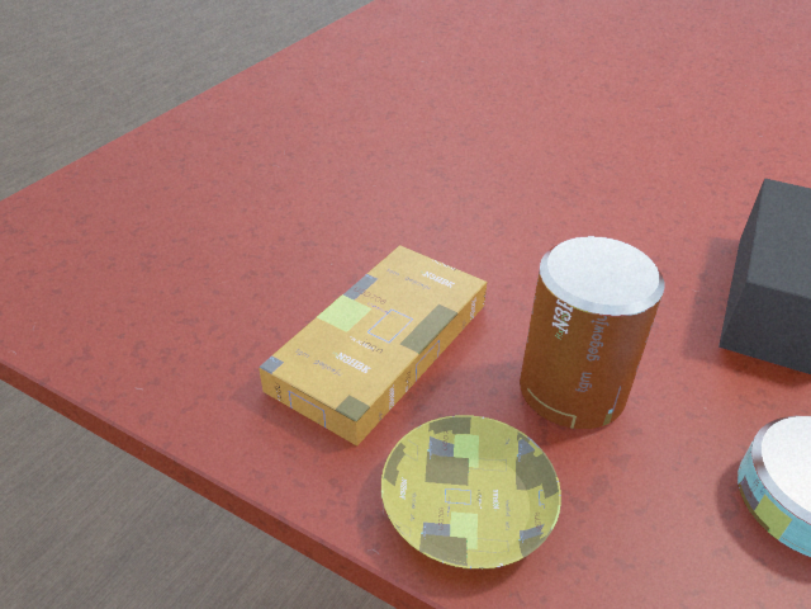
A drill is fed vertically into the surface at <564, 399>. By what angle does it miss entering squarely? 90 degrees
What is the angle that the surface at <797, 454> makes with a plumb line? 90 degrees
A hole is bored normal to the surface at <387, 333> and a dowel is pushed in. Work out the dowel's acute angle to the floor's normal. 0 degrees
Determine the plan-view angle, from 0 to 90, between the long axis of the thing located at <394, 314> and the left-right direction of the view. 56 degrees
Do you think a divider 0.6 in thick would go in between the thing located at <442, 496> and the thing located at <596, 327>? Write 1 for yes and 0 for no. 1
